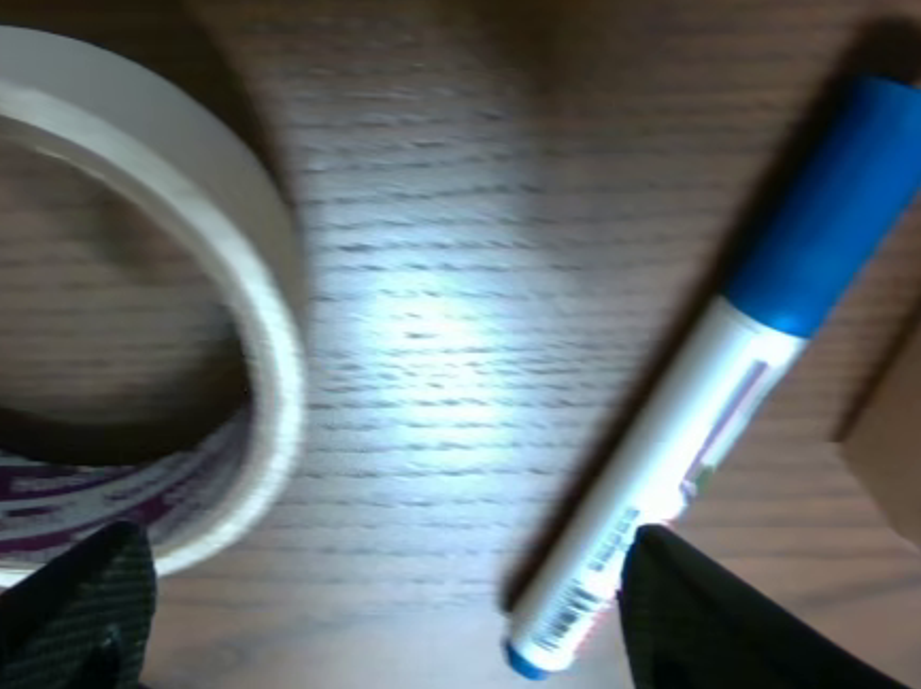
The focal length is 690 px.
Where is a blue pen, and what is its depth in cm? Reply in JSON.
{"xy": [898, 124], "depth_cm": 9.5}
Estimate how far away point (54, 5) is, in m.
0.095
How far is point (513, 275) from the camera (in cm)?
11.9
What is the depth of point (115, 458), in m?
0.136
